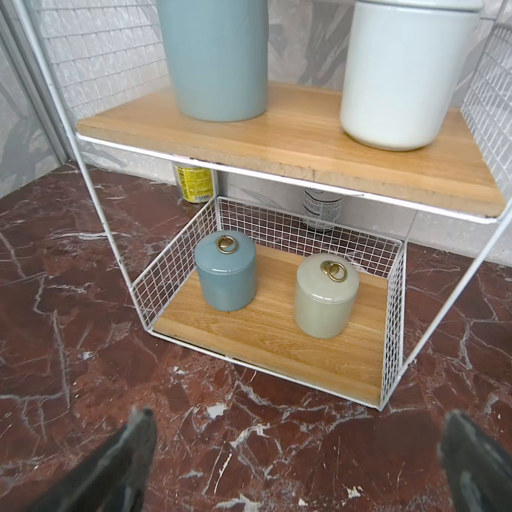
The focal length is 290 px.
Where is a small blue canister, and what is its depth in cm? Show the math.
Location: (225, 273)
Edge pixels: (224, 230), (228, 311)
Size in pixels = √((228 − 224)² + (311 − 230)²) = 81 px
Actual size ≈ 10.1 cm
Depth = focal length × actual size ÷ size in pixels = 290 × 10.1 ÷ 81 = 36.2 cm
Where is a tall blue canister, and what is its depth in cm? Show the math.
Location: (218, 58)
Edge pixels: (166, 61), (267, 61)
Size in pixels = 267 − 166 = 101 px
Actual size ≈ 7.7 cm
Depth = focal length × actual size ÷ size in pixels = 290 × 7.7 ÷ 101 = 22.1 cm
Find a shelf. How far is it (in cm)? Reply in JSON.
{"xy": [296, 133], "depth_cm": 22.3}
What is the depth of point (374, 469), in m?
0.291
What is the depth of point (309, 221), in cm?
54.4
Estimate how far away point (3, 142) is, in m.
0.570
